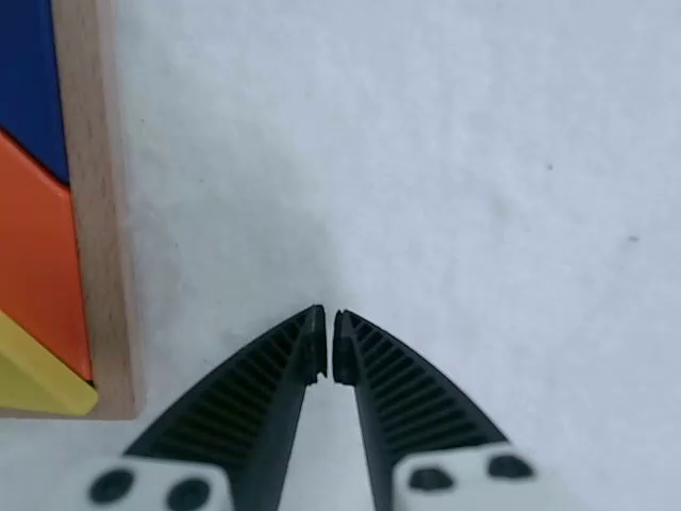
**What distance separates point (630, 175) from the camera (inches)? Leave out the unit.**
4.8

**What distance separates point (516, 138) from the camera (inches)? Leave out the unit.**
4.6

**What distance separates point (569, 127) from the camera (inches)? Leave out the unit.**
4.6

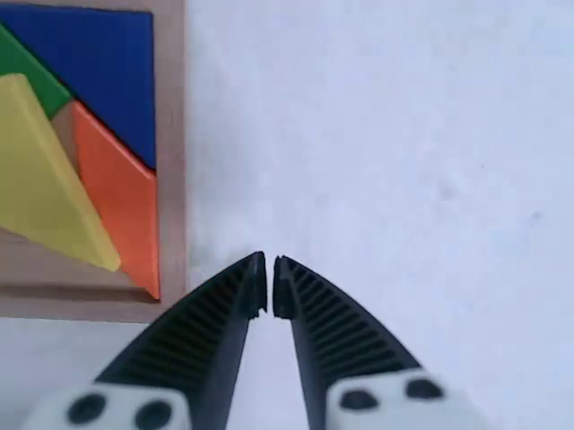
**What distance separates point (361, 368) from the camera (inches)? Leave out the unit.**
3.3

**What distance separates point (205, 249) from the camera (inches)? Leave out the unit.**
6.2

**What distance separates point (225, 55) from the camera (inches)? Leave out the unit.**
5.3

